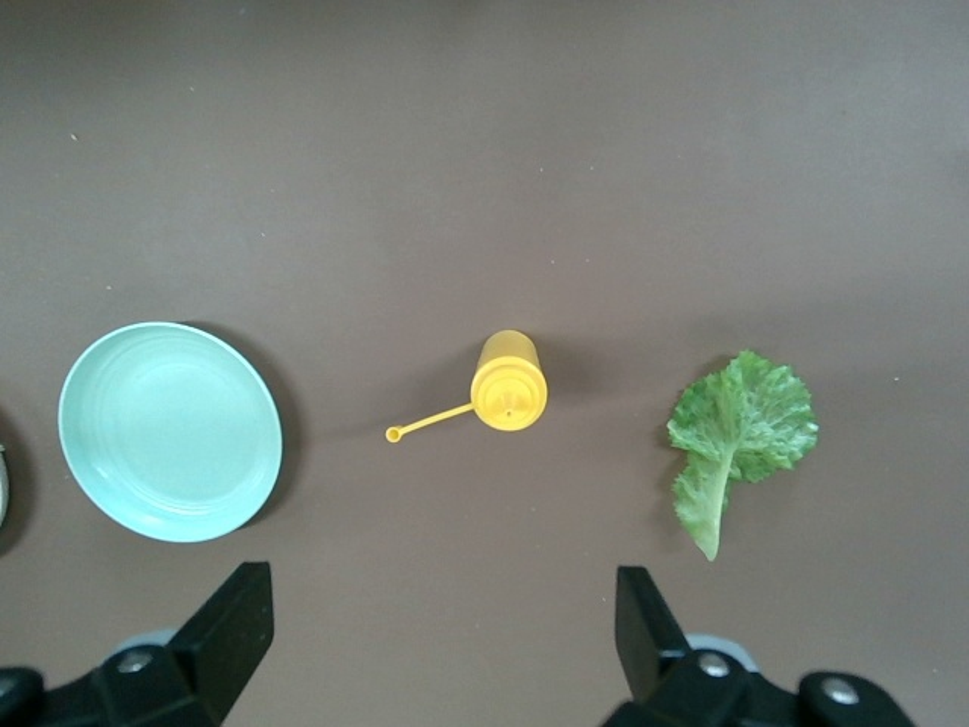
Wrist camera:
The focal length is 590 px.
How far in front of the end effector tip, along its axis, is the lettuce leaf at (742, 433)?
=> Around 31.5 cm.
For the lettuce leaf at (742, 433), what's the left/right correction for the gripper?
=> 22.4 cm right.
